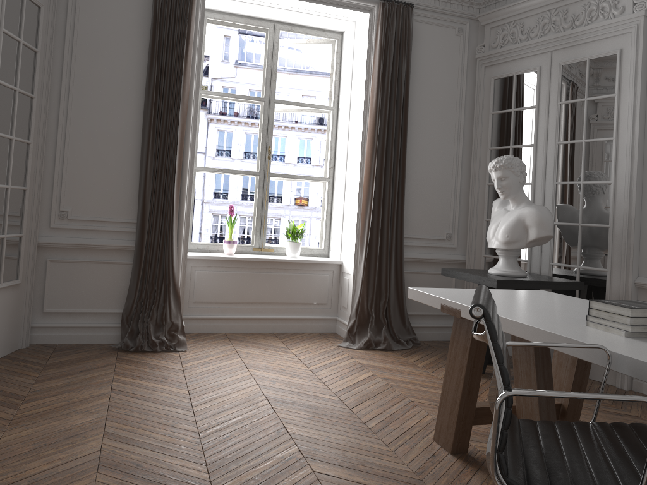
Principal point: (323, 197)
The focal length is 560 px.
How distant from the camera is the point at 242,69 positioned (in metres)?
8.36

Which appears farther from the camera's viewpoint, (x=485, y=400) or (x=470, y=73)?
(x=470, y=73)

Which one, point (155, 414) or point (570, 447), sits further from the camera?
point (155, 414)

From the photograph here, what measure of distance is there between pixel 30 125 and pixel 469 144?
12.5 feet

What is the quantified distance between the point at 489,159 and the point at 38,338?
4.10 metres

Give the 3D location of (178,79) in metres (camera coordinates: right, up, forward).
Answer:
(-1.18, 0.96, 4.53)

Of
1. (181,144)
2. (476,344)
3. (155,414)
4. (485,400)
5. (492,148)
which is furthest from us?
(492,148)

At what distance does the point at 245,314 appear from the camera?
5113 millimetres

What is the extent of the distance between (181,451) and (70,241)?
7.71ft

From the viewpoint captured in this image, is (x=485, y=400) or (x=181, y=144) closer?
(x=485, y=400)

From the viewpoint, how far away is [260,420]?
2975mm

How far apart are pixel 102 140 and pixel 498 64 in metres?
3.56

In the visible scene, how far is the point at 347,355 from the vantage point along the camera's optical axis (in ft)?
14.8

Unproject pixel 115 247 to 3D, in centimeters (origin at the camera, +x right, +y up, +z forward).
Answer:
(-164, -40, 441)

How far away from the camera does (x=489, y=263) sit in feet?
16.8

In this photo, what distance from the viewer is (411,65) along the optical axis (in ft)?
17.3

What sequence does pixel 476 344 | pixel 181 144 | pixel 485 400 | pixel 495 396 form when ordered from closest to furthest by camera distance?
pixel 495 396
pixel 476 344
pixel 485 400
pixel 181 144

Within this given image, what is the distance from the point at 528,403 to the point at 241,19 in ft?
14.0

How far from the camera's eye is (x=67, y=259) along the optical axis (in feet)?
14.3

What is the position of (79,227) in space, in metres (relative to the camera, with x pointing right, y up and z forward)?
(-1.91, -0.24, 4.36)

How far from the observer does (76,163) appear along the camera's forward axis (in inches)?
172

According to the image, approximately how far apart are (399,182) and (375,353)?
5.05ft

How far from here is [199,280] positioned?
196 inches
